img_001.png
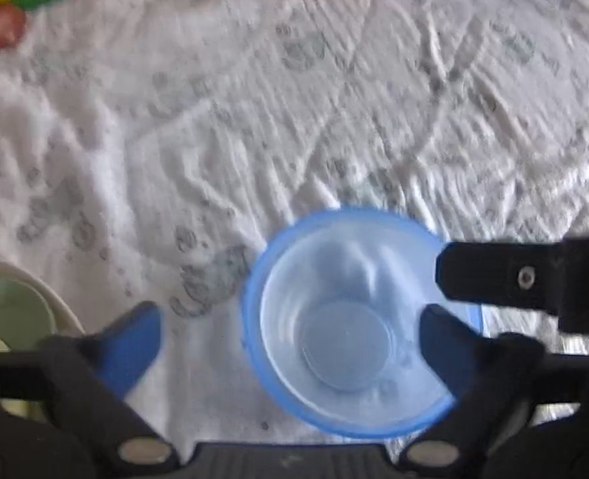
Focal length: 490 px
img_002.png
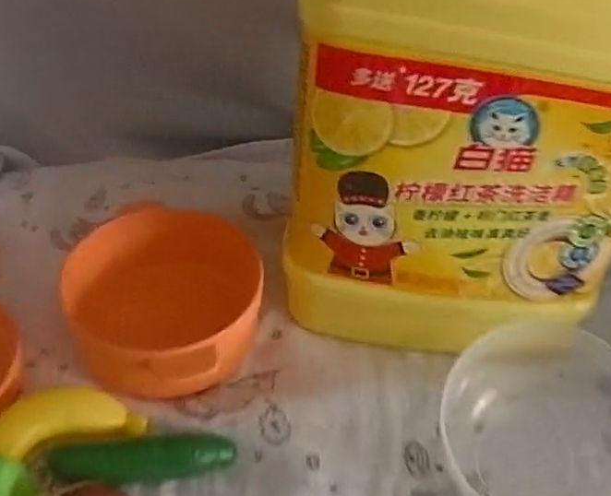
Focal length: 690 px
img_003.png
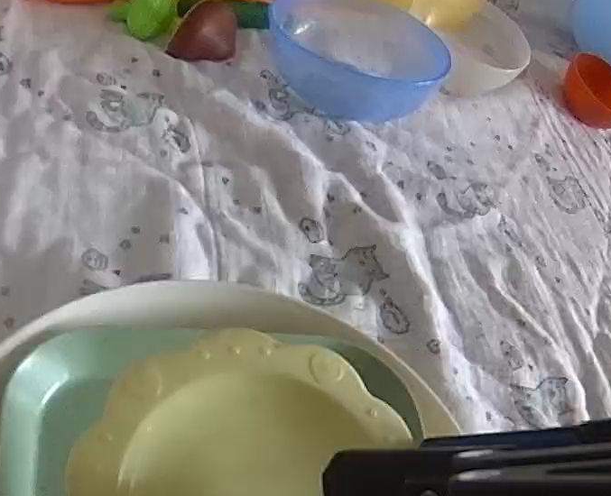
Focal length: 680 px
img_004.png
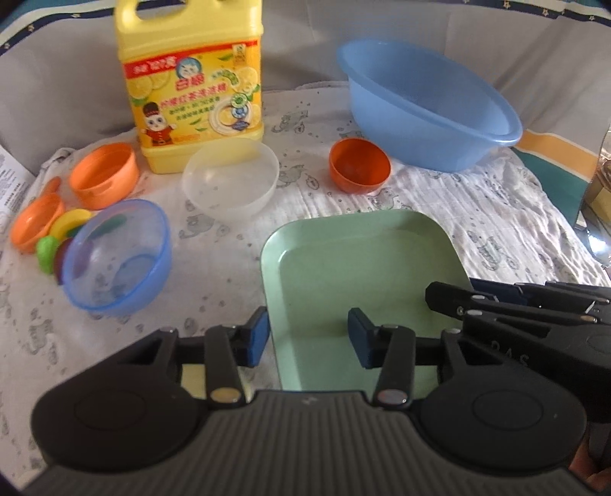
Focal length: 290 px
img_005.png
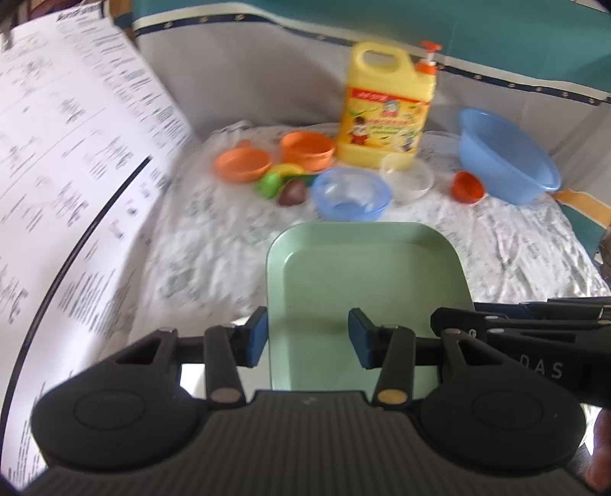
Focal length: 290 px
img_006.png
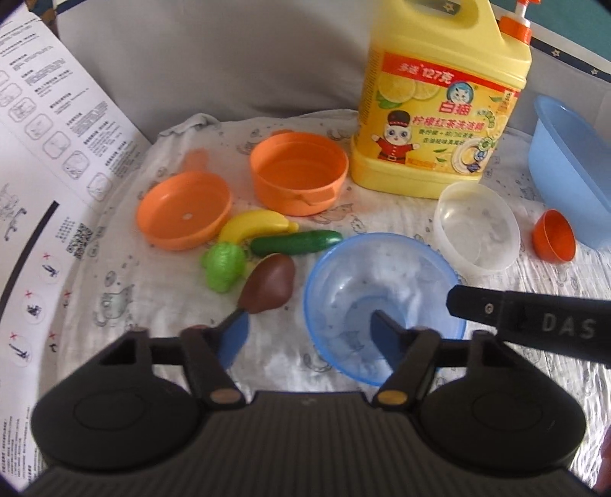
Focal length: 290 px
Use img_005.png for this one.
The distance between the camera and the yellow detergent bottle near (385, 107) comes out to 41.8 centimeters.
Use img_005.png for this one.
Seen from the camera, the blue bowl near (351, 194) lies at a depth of 43.2 centimeters.
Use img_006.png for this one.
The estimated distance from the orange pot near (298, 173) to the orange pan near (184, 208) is 12.1 centimeters.
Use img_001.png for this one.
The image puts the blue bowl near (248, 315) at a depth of 19.9 centimeters.
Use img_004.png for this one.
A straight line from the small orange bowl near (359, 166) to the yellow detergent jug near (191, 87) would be 19.7 centimeters long.
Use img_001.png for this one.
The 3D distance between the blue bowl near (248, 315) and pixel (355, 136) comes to 15.3 centimeters.
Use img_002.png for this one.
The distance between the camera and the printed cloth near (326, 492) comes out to 25.9 centimeters.
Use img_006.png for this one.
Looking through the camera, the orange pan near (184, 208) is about 25.7 centimeters away.
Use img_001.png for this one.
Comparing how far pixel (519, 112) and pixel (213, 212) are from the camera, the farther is pixel (519, 112).
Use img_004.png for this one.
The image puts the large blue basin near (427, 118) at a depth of 24.2 centimeters.
